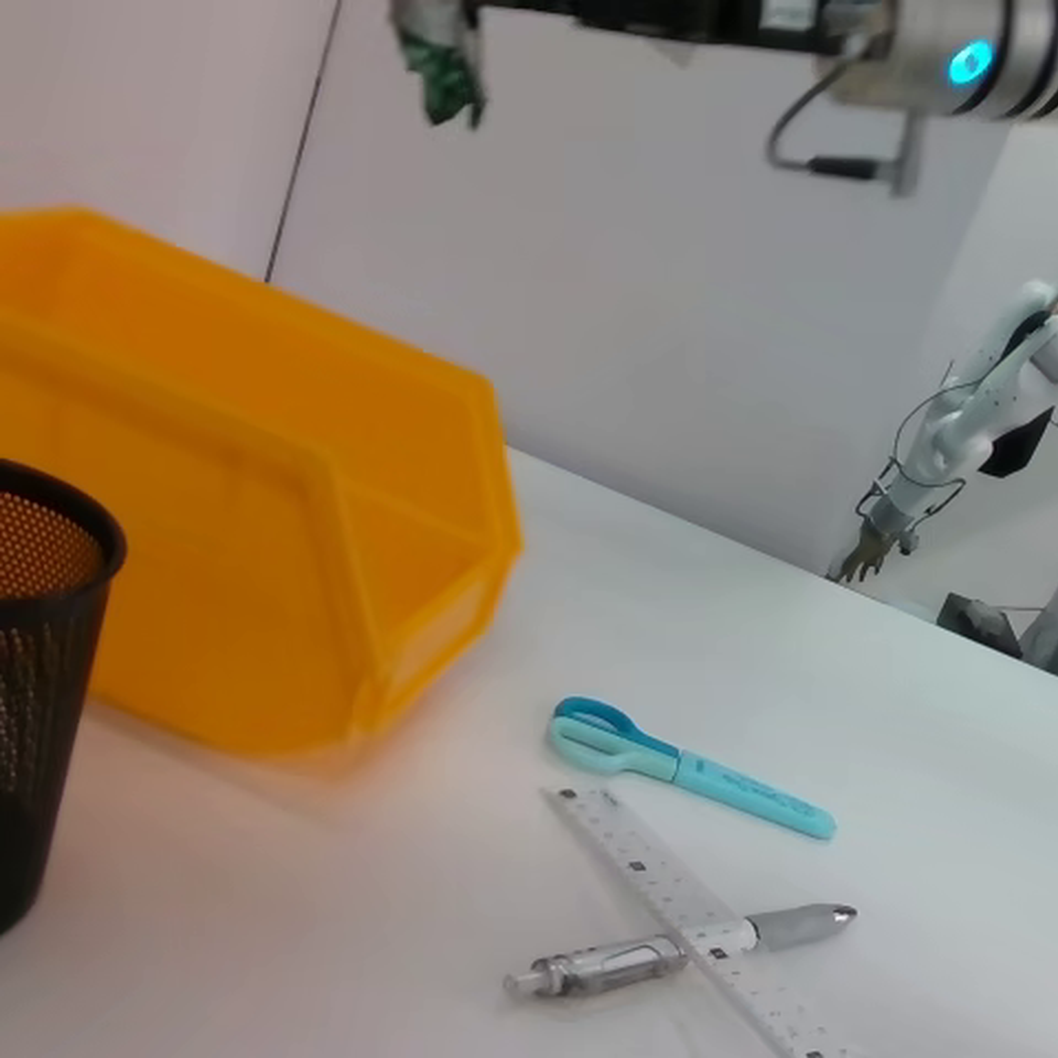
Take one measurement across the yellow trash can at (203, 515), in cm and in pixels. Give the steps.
Physical span ~ 17.4 cm
Edge pixels: (121, 711), (296, 297)
Span in the image = sqrt((296 - 121)**2 + (711 - 297)**2) = 449 px
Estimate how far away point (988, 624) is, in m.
2.489
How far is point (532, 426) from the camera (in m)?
0.885
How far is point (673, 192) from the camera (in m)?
0.819
